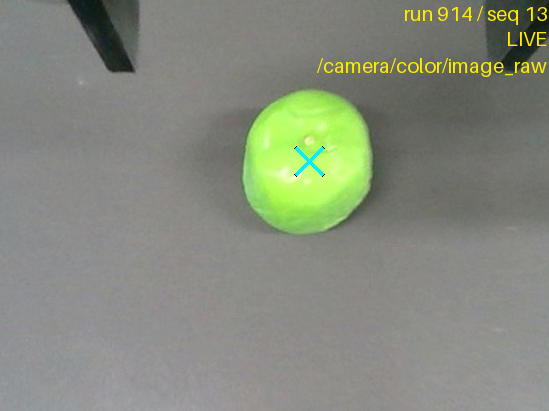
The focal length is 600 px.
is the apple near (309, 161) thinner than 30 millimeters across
no
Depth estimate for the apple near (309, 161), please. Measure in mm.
296 millimeters.
